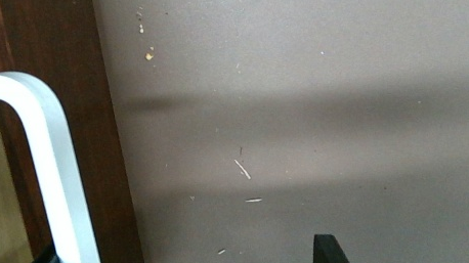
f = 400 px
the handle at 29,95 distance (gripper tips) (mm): 89
